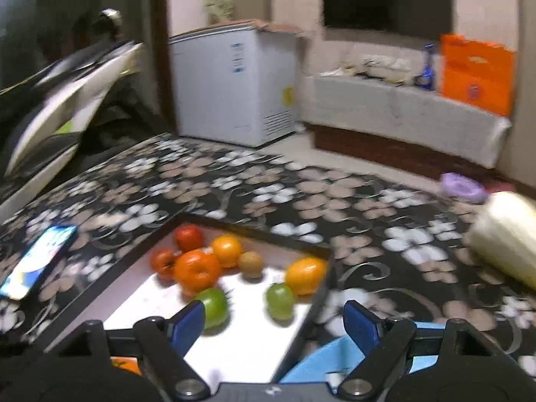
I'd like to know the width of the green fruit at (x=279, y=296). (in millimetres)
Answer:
I'd say 24 mm.
